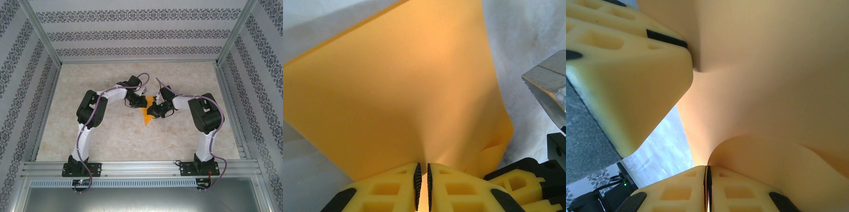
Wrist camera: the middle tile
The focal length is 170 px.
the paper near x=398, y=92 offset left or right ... 1.1 cm left
